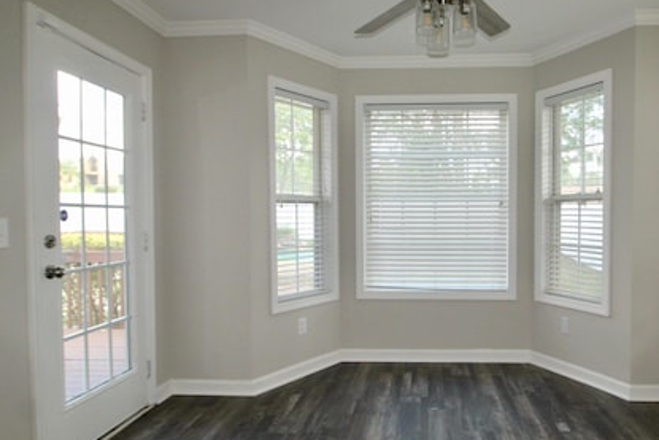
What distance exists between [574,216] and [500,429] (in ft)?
5.81

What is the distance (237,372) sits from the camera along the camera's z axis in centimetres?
352

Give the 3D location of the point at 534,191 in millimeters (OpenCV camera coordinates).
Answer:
(1701, -236, 3872)

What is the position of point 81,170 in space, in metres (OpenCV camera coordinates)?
(-1.31, -0.26, 2.83)

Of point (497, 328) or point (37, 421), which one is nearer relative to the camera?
point (37, 421)

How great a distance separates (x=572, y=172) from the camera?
3.59 meters

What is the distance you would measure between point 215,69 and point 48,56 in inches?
45.7

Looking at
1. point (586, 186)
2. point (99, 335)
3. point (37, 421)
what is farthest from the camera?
point (586, 186)

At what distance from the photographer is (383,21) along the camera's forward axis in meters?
2.27

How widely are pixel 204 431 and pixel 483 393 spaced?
6.03ft

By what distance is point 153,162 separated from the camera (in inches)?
136

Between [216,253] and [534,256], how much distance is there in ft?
8.18

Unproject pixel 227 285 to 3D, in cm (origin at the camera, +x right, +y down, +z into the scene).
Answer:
(-69, 46, 353)

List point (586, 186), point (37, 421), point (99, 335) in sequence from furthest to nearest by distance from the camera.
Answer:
point (586, 186)
point (99, 335)
point (37, 421)

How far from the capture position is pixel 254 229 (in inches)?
140

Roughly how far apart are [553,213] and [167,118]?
2996 mm

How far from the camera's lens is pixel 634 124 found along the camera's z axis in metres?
3.06

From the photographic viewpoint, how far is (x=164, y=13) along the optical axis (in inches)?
136

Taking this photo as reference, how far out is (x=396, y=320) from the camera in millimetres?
4122

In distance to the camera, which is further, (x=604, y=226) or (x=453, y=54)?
(x=453, y=54)

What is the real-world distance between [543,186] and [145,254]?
300 cm

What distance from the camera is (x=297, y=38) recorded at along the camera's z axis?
3.76 meters
